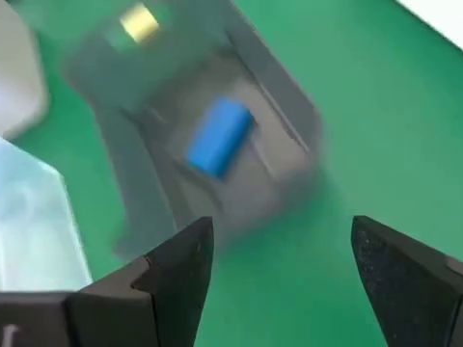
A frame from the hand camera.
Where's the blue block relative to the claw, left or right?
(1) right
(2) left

2

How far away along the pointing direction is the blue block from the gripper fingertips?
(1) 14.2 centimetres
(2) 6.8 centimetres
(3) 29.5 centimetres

1

